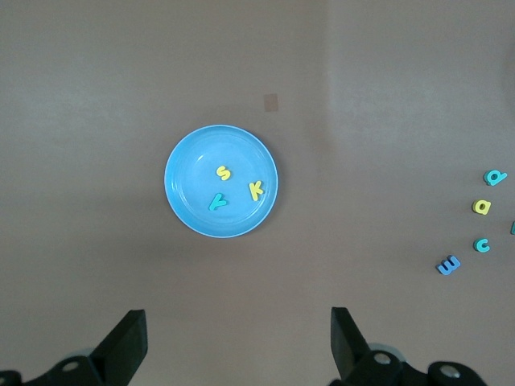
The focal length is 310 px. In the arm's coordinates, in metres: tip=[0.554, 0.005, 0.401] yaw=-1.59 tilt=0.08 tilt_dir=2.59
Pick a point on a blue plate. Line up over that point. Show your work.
Blue plate: at (193, 178)
Going straight down, the gripper lands at: (264, 195)
Gap right in the picture: about -0.127 m
Gap up in the picture: about 0.032 m
Picture right, in the arm's axes = (cos(yaw), sin(yaw)) = (cos(-1.59), sin(-1.59)) = (-0.019, -1.000)
Picture up, in the arm's axes = (-sin(yaw), cos(yaw)) = (1.000, -0.019)
Move = gap right * picture right + gap up * picture up = -0.127 * (-0.019, -1.000) + 0.032 * (1.000, -0.019) = (0.034, 0.126) m
New position = tip + move = (0.554, 0.005) + (0.034, 0.126) = (0.588, 0.131) m
Distance to move = sqrt(0.034^2 + 0.126^2) = 0.131 m
Lined up before moving (within 0.02 m)? 0.131 >= 0.02, so no
